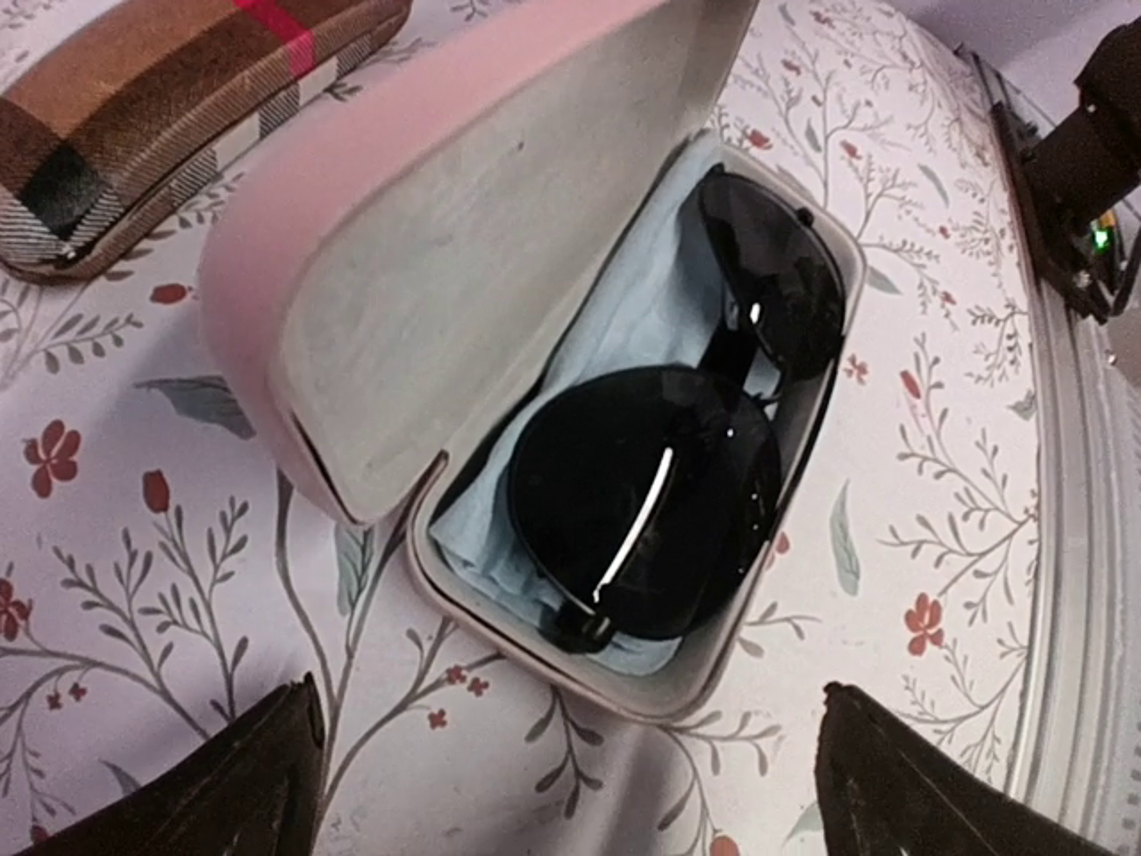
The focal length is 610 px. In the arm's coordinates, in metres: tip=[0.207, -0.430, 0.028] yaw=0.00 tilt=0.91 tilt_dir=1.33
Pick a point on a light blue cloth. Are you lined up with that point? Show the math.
Light blue cloth: pixel (651, 312)
Going straight down, the gripper lands at: (535, 718)
Offset right in the picture ≈ 0.024 m
Offset up in the picture ≈ 0.093 m
Picture right, in the arm's axes = (cos(yaw), sin(yaw)) = (cos(0.00), sin(0.00)) = (1.000, 0.000)
Picture up, in the arm's axes = (-sin(yaw), cos(yaw)) = (0.000, 1.000)
Move = offset right · picture right + offset up · picture up = 0.024 · (1.000, 0.000) + 0.093 · (0.000, 1.000) = (0.024, 0.093) m
New position = tip + move = (0.207, -0.430) + (0.024, 0.093) = (0.231, -0.337) m
Length of the move = √(0.024² + 0.093²) = 0.096 m
Lined up (within 0.02 m)? 0.096 ≥ 0.02, so no
